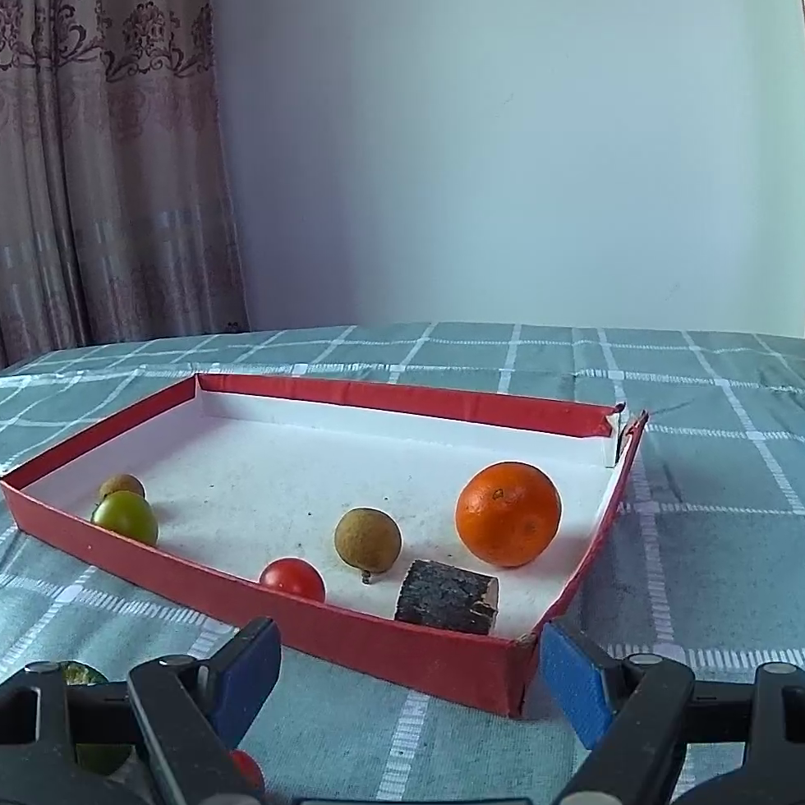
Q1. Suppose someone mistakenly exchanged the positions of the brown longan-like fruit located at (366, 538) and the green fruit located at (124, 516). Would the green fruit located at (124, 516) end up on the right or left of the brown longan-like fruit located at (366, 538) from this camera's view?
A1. right

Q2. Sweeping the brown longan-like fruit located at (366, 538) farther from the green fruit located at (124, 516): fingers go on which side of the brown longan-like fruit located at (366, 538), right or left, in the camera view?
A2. left

